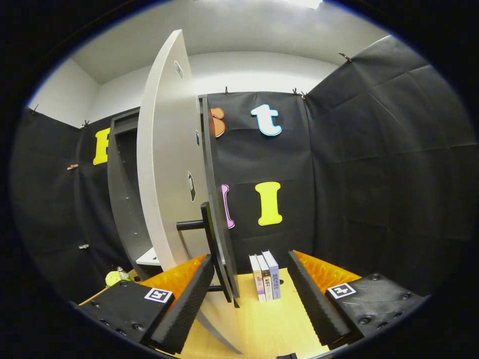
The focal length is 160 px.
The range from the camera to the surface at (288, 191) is 1.096 meters.
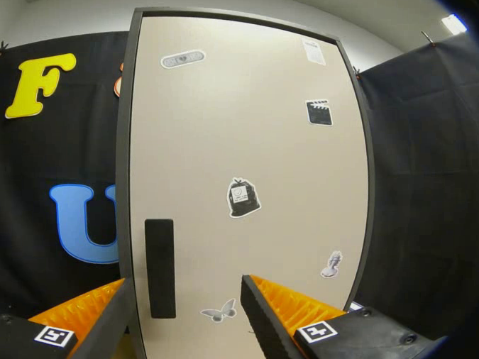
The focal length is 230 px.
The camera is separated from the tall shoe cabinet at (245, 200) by 0.272 meters.
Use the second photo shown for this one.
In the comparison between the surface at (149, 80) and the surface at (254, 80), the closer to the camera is the surface at (149, 80).
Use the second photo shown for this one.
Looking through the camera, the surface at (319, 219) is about 0.303 meters away.
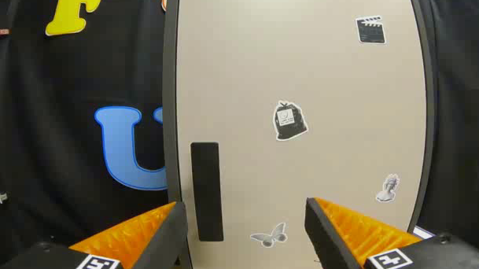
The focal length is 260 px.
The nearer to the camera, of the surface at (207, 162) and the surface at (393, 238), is the surface at (393, 238).
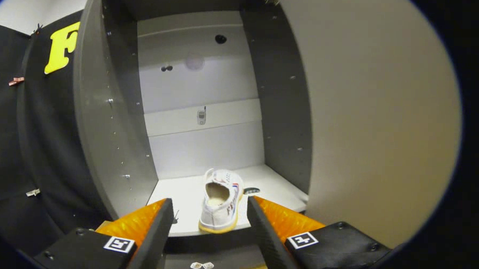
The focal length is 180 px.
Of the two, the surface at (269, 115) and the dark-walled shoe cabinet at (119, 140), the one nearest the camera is the dark-walled shoe cabinet at (119, 140).
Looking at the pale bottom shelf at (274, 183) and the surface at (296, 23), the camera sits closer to the surface at (296, 23).
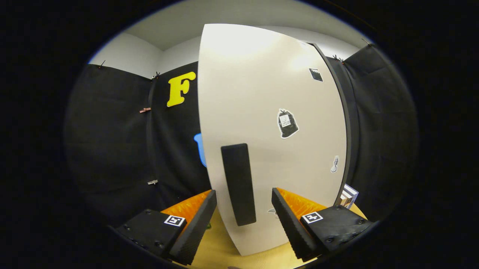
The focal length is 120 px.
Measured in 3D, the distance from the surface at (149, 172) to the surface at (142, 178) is 0.083 meters.
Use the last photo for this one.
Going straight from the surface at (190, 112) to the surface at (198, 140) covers 0.235 meters.
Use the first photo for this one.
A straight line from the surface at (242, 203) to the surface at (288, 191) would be 0.329 meters long.
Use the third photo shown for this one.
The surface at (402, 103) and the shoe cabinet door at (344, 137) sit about 0.107 meters from each other.
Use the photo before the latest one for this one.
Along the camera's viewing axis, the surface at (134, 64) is 0.391 meters out.
